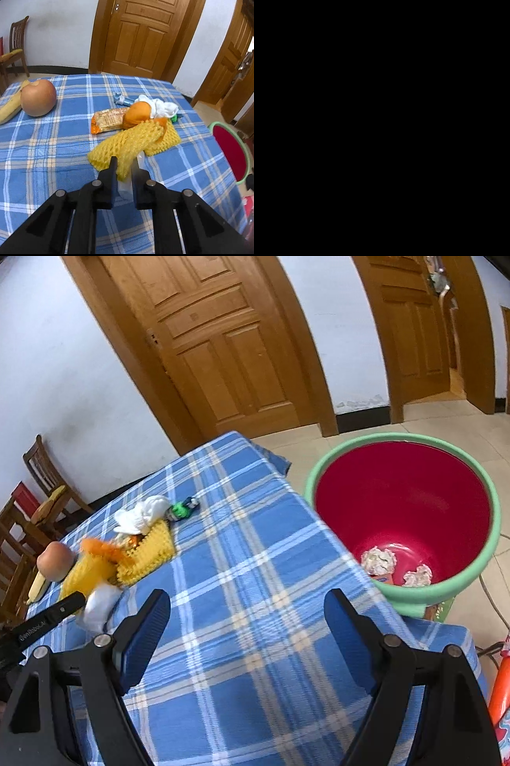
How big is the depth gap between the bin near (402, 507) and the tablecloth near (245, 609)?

approximately 18.3 centimetres

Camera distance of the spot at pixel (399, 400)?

approximately 111.3 centimetres

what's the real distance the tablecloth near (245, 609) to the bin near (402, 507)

approximately 33.5 centimetres

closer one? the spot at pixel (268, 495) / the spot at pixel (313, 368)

the spot at pixel (268, 495)

